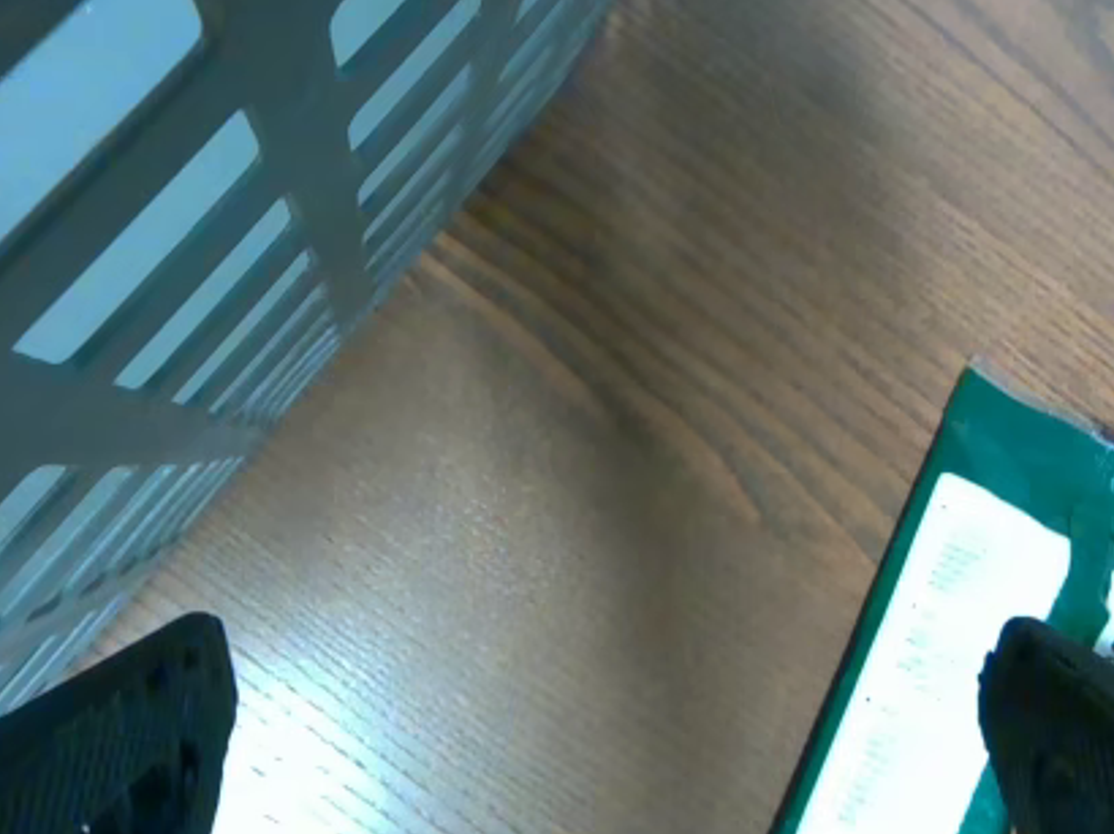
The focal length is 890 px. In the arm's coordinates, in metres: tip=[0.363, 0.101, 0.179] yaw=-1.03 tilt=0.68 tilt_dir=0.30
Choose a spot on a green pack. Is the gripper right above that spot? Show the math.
Green pack: pixel (1050, 531)
Where the gripper would land: (479, 579)
Gap right in the picture ≈ 0.195 m
Gap up in the picture ≈ 0.018 m
Picture right, in the arm's axes = (cos(yaw), sin(yaw)) = (cos(-1.03), sin(-1.03)) = (0.515, -0.857)
Picture up, in the arm's axes = (-sin(yaw), cos(yaw)) = (0.857, 0.515)
Move = gap right × picture right + gap up × picture up = 0.195 × (0.515, -0.857) + 0.018 × (0.857, 0.515) = (0.116, -0.158) m
New position = tip + move = (0.363, 0.101) + (0.116, -0.158) = (0.479, -0.057) m
Length of the move = √(0.116² + (-0.158)²) = 0.196 m
Lined up (within 0.02 m)? 0.196 ≥ 0.02, so no
